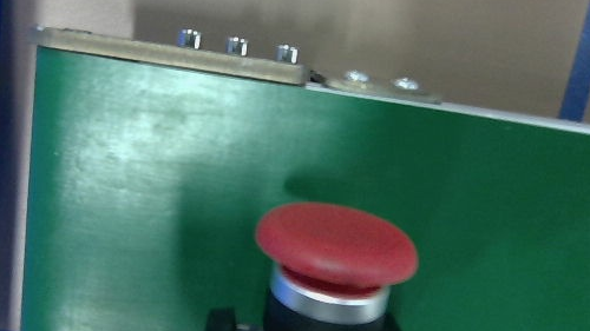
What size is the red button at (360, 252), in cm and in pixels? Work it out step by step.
Physical size ≈ 4.1 cm
Edges: (257, 228), (416, 266)
Size in pixels = √((416 − 257)² + (266 − 228)²) = 163 px
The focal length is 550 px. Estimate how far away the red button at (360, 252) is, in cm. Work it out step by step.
Distance = focal length × physical size ÷ size in pixels = 550 × 4.1 ÷ 163 = 13.8 cm
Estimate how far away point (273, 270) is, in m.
0.141
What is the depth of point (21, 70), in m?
0.224
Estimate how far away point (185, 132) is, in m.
0.159
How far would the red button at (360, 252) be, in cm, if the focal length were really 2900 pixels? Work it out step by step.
Distance = focal length × physical size ÷ size in pixels = 2900 × 4.1 ÷ 163 = 72.9 cm
